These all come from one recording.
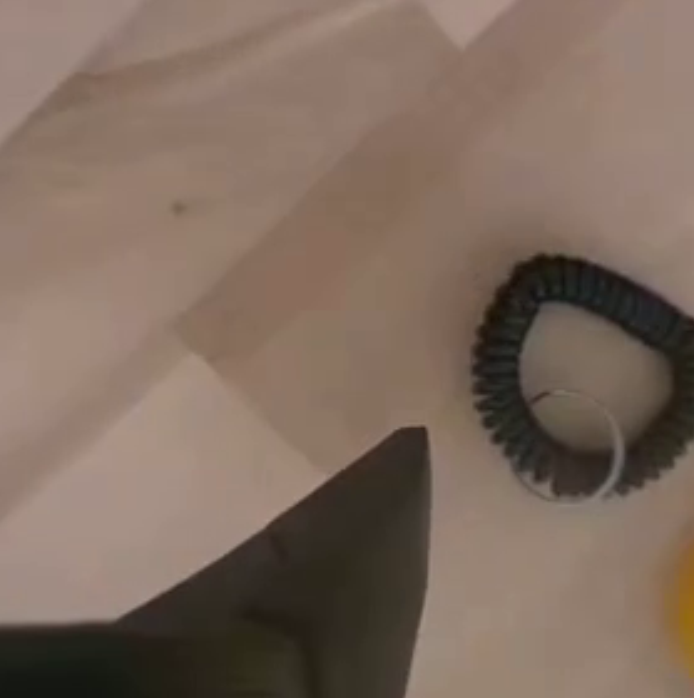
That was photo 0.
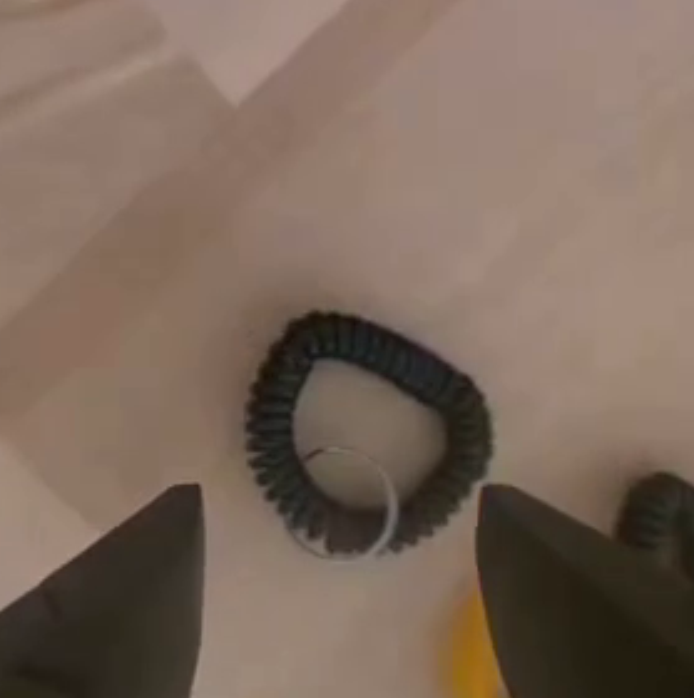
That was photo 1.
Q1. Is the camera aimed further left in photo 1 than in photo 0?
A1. no

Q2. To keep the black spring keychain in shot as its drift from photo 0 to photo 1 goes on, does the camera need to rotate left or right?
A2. left

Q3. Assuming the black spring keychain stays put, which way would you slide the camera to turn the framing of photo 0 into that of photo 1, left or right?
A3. right

